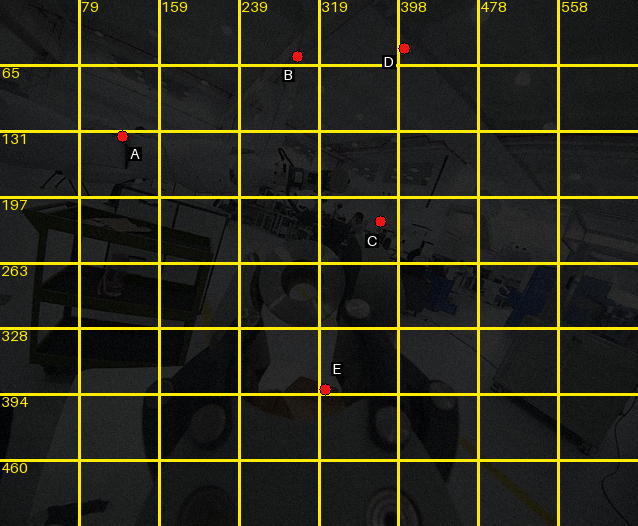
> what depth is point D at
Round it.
3.2 m
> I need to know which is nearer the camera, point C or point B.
Point B
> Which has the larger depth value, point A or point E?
Point E
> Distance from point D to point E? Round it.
4.3 m
